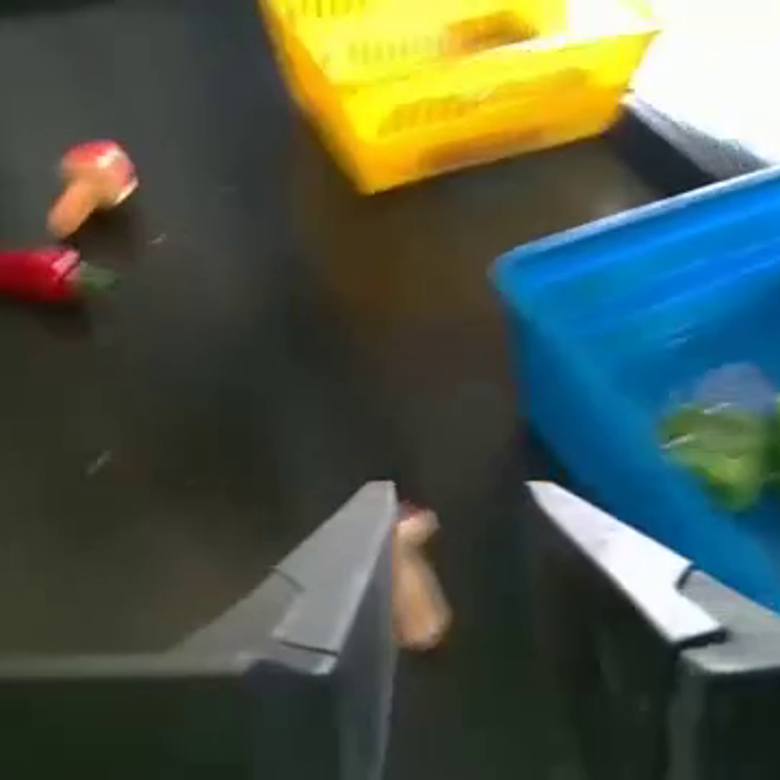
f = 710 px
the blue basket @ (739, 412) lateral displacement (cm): 9 to the right
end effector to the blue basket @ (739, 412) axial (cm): 10
